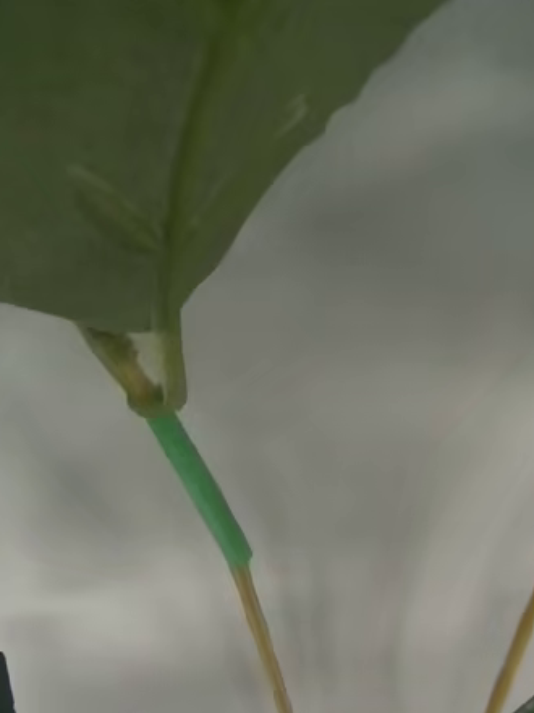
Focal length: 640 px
[request] Please report the distance between the lens and the spot at (x=368, y=469). A rough figure will do.
[reply] 13 cm
[request] Please report the distance between the lens and the spot at (x=324, y=412). A rough figure will do.
[reply] 12 cm
[request] Please report the distance between the lens and the spot at (x=434, y=352). A rough figure will do.
[reply] 12 cm
[request] Please report the distance between the lens and the spot at (x=358, y=543). A rough figure will do.
[reply] 13 cm
[request] Please report the distance between the lens and the spot at (x=261, y=611). A rough figure will do.
[reply] 13 cm
[request] Please report the distance between the lens and the spot at (x=228, y=101). A rough figure will do.
[reply] 10 cm
[request] depth of the spot at (x=309, y=368)
A rough figure will do.
[reply] 12 cm
